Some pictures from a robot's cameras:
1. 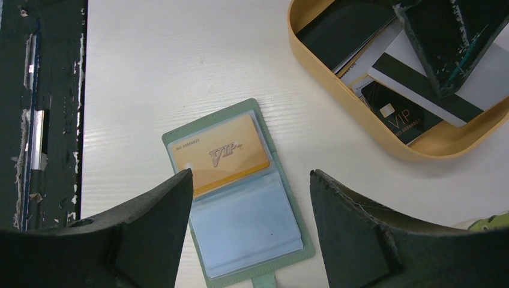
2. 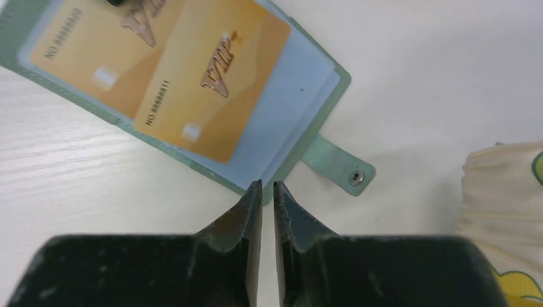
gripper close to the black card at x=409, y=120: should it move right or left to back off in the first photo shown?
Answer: left
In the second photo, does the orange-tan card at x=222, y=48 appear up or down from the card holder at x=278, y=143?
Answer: up
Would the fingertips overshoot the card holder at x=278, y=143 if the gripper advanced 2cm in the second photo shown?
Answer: no
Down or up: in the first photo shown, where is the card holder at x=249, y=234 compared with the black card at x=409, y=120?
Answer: down
